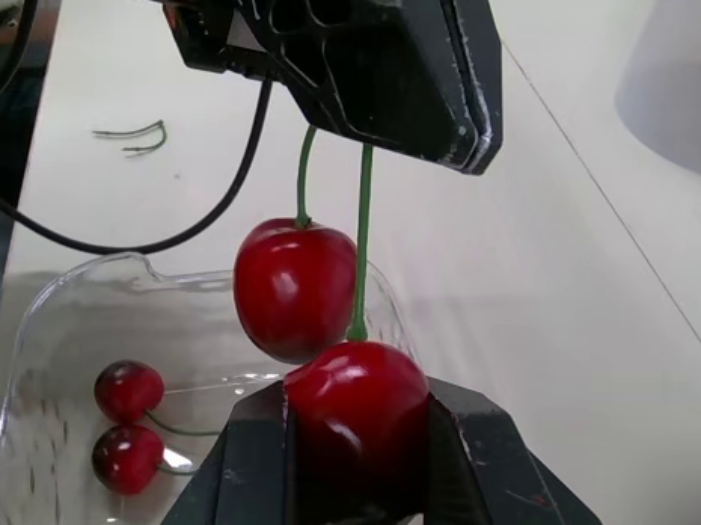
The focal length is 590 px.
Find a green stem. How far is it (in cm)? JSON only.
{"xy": [358, 325], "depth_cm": 11.4}
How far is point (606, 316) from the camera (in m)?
0.333
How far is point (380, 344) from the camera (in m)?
0.087
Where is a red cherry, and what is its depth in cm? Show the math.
Position in the image: (294, 273)
Edges: (281, 359), (303, 228)
Size in the image = sqrt((303 - 281)^2 + (359 - 228)^2) = 133 px
Real size ≈ 2.6 cm
Depth = focal length * real size / size in the image = 590 * 2.6 / 133 = 11.5 cm
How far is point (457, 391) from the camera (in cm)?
8.7
